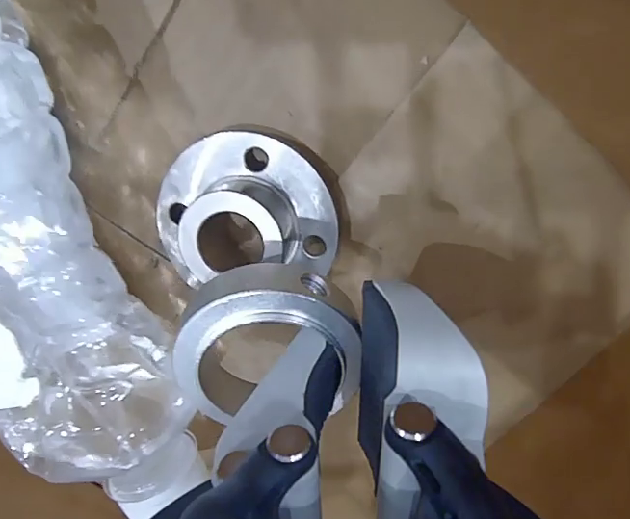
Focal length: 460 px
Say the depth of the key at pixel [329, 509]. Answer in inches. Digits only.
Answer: can't see any key
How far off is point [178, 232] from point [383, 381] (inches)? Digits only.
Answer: 3.4
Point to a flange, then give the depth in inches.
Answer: [249, 204], 5.4 in
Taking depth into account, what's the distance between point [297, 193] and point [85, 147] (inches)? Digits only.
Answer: 2.6
